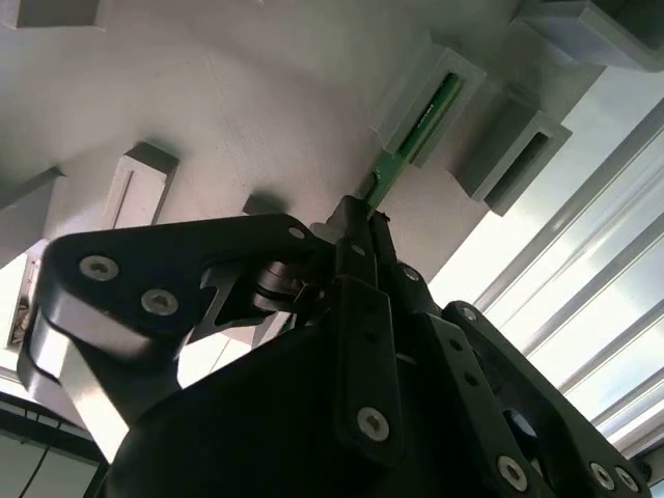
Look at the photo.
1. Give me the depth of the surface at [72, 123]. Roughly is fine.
~15 centimeters.
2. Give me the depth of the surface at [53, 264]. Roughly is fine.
~7 centimeters.
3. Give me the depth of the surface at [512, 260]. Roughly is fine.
~19 centimeters.
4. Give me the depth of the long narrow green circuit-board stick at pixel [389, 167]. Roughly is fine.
~15 centimeters.
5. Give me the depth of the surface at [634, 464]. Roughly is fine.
~26 centimeters.
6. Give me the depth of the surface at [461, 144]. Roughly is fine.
~16 centimeters.
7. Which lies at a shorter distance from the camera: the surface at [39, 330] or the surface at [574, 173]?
The surface at [39, 330].
